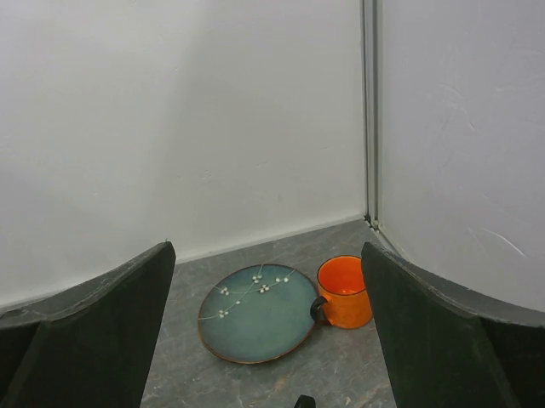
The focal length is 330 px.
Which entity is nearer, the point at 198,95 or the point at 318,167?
the point at 198,95

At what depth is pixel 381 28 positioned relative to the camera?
22.91 inches

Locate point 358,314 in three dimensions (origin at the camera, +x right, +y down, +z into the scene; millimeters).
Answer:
(136, 169, 513)

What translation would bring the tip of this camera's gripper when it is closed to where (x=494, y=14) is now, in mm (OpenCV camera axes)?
(243, -226, 207)

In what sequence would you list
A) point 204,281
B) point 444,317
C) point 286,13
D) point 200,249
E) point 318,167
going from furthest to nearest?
point 200,249 → point 318,167 → point 204,281 → point 286,13 → point 444,317

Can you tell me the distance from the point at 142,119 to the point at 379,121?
462 millimetres

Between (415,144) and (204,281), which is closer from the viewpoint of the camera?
(415,144)

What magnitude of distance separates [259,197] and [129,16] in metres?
0.412

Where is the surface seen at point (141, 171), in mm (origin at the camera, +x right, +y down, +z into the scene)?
(-260, -67, 668)

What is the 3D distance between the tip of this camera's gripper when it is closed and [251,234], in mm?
641

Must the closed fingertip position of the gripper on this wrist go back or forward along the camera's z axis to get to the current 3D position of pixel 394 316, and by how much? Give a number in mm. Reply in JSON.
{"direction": "back", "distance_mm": 38}

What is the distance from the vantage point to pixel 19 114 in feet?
1.903

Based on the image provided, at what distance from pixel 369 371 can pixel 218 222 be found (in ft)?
1.421

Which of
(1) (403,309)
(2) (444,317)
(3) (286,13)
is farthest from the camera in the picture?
(3) (286,13)

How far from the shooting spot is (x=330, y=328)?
0.542 m

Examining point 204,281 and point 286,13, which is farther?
point 204,281

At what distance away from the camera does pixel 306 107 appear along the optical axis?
664 mm

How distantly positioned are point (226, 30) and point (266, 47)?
77 millimetres

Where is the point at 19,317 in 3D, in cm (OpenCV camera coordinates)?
(-5.5, 2.4, 7.1)

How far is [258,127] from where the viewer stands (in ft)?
2.189

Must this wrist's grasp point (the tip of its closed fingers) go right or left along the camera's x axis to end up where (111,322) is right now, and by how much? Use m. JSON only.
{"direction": "left", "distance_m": 0.042}

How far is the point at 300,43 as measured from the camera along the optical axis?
60.3cm

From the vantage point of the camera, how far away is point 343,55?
62.7 cm

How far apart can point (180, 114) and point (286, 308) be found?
406mm

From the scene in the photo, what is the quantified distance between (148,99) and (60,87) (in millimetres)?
146

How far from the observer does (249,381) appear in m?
0.488

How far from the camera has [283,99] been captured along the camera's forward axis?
648mm
